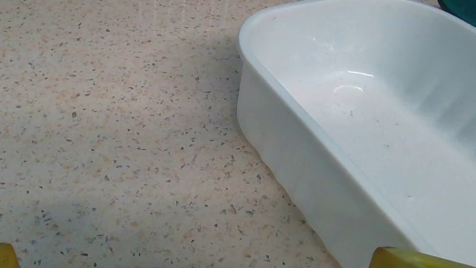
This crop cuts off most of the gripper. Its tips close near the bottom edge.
range to the white tray located at (357,102) from gripper tips (inches) ... 8.6
